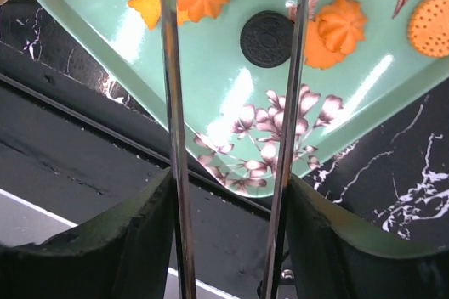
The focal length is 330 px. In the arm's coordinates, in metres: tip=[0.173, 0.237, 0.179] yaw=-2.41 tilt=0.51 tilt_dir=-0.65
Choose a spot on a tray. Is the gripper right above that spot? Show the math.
Tray: at (233, 97)
Spot straight below the gripper: (251, 90)
Error right in the picture: about -0.016 m
Error up in the picture: about -0.006 m
Picture right, in the arm's axes = (cos(yaw), sin(yaw)) = (cos(-2.41), sin(-2.41)) = (-0.744, -0.668)
Picture up, in the arm's axes = (-sin(yaw), cos(yaw)) = (0.668, -0.744)
Move = error right * picture right + error up * picture up = -0.016 * (-0.744, -0.668) + (-0.006) * (0.668, -0.744) = (0.008, 0.015) m
New position = tip + move = (0.173, 0.237) + (0.008, 0.015) = (0.181, 0.252) m
Distance to move = sqrt(0.008^2 + 0.015^2) = 0.017 m
Lined up (within 0.02 m)? 0.017 < 0.02, so yes
